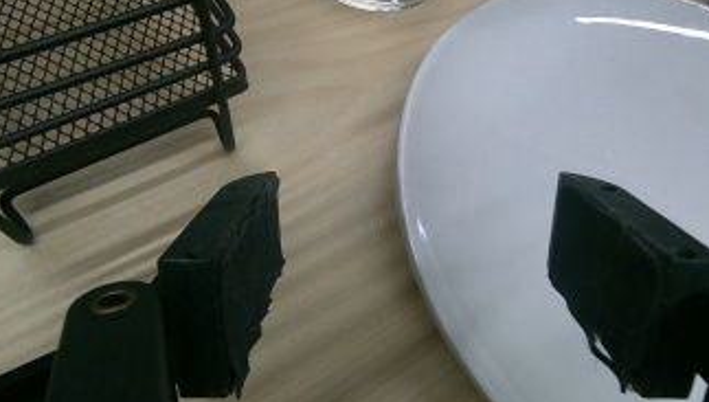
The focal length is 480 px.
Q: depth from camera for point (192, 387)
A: 7.2 centimeters
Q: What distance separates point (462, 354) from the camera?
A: 11.7 centimeters
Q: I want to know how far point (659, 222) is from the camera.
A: 7.5 centimeters
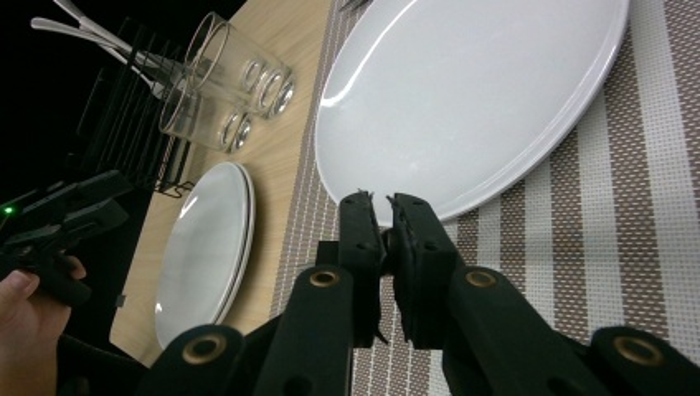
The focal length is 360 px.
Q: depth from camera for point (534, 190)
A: 16.4 centimeters
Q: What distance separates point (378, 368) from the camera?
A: 19.4 centimeters
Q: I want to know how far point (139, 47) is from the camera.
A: 51.8 centimeters
